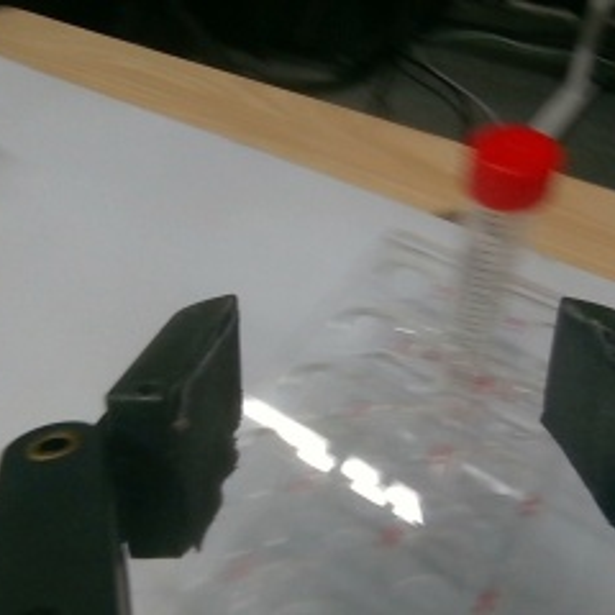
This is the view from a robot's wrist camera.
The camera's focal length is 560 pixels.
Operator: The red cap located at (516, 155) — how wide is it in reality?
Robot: about 1.8 centimetres
